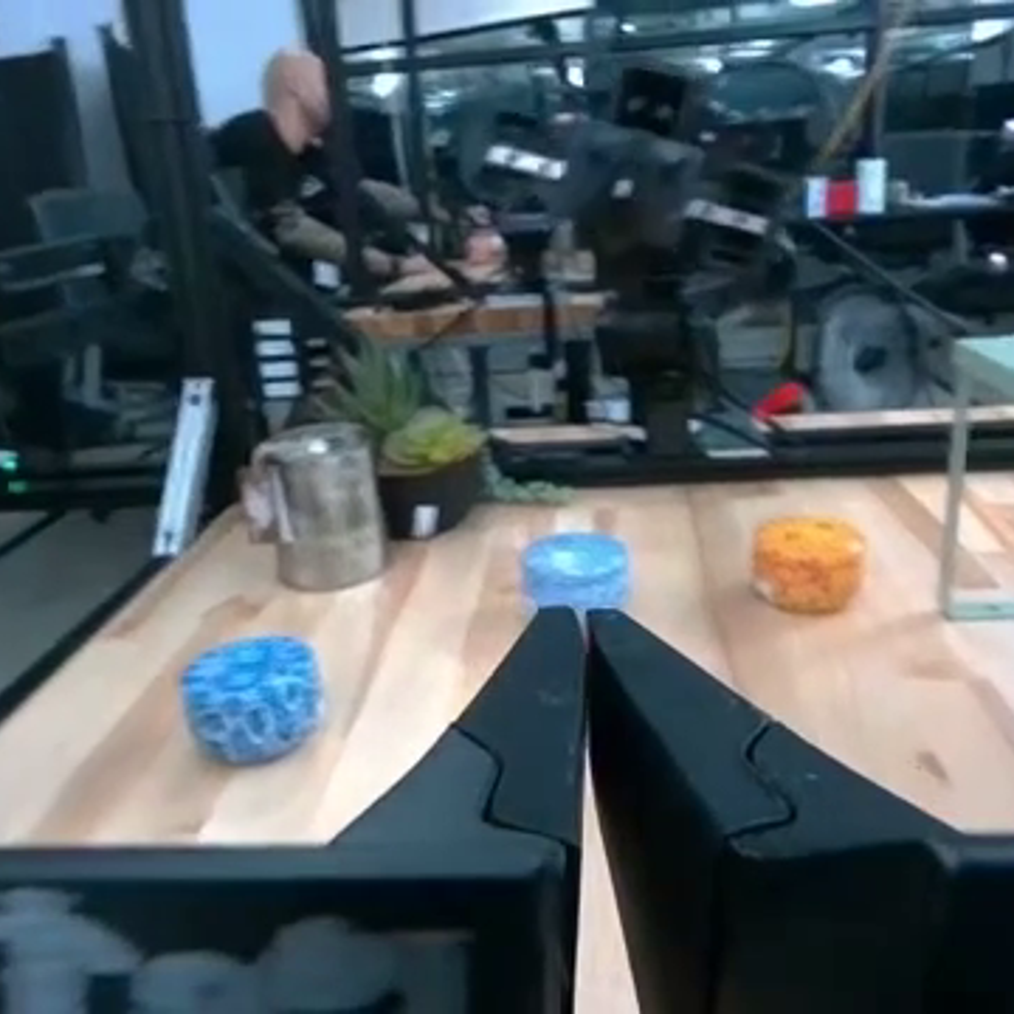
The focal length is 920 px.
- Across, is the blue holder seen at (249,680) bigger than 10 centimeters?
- no
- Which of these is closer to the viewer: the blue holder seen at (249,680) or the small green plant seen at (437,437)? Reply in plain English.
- The closer one is the blue holder.
